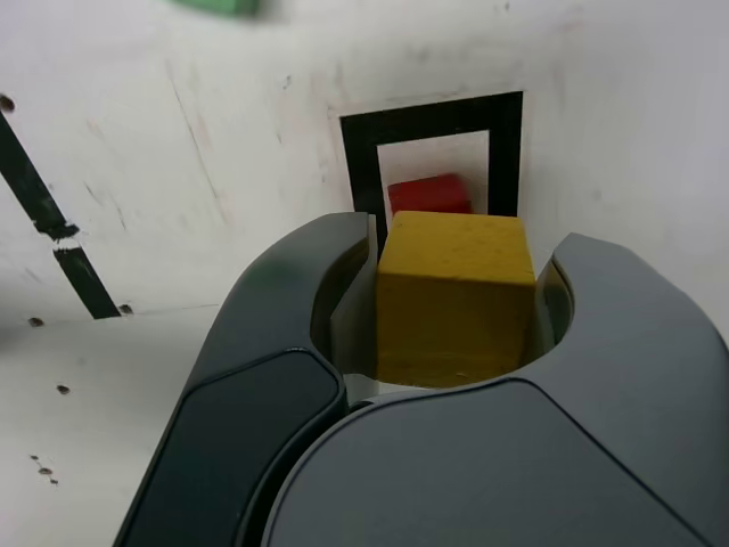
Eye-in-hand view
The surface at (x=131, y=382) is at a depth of thirteen inches.
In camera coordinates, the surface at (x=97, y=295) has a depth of eleven inches.
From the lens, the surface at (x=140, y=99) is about nine inches away.
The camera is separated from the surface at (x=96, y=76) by nine inches.
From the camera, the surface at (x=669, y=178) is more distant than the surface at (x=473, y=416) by eight inches.
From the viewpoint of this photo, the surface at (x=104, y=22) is eight inches away.
